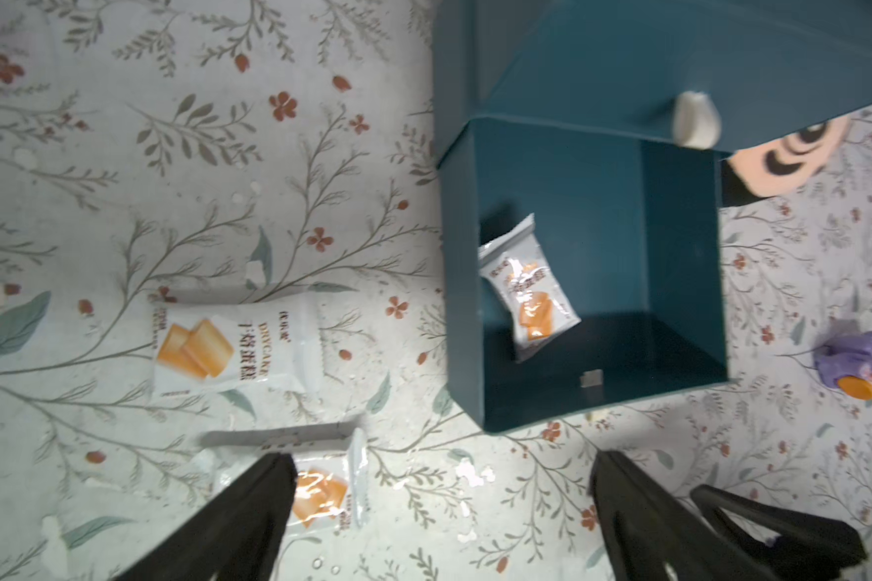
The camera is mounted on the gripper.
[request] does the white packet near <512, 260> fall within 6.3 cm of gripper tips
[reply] no
